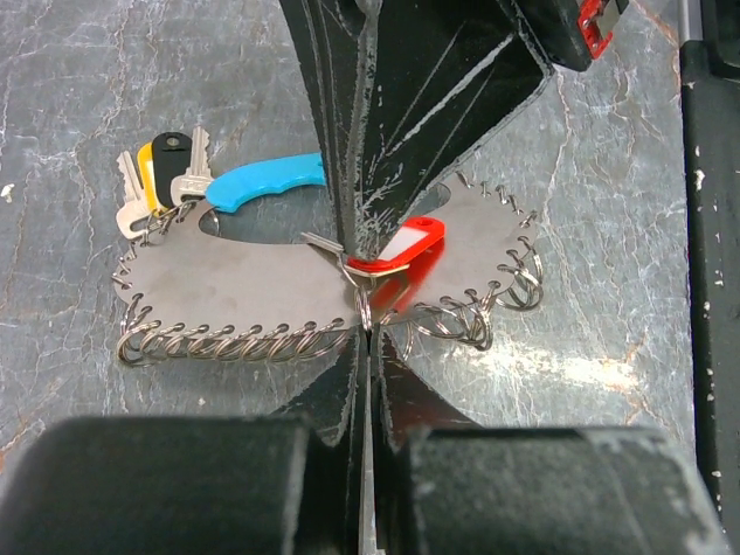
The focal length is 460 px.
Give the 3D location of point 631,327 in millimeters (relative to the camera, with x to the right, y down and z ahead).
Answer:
(124, 24, 214)

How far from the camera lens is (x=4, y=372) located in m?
0.207

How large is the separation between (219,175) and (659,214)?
9.09 inches

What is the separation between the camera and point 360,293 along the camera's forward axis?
162 millimetres

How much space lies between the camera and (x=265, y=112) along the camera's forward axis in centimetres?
25.5

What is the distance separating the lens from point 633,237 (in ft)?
0.754

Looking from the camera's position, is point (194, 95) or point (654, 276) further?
point (194, 95)

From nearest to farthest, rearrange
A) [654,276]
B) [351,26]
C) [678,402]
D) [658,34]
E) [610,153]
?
1. [351,26]
2. [678,402]
3. [654,276]
4. [610,153]
5. [658,34]

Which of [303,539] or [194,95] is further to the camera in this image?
[194,95]

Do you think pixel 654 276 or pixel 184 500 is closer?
pixel 184 500

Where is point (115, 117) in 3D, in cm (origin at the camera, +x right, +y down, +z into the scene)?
(-14.1, -8.9, 25.3)

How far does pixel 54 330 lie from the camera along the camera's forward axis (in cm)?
21.3

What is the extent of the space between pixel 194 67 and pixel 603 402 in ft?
0.919

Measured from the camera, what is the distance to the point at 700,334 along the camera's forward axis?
0.213 m

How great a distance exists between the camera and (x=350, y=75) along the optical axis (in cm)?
10.8

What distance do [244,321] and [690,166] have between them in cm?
24.5

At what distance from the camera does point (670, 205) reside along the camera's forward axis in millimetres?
236

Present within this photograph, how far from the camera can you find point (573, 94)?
0.260 meters

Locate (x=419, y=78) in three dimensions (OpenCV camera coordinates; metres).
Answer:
(0.013, -0.051, 0.116)

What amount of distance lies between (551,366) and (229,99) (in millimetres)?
220

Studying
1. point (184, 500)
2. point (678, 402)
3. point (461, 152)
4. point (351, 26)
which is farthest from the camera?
point (678, 402)

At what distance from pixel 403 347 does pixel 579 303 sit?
8.8cm

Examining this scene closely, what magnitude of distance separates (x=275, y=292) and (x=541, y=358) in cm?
12.5
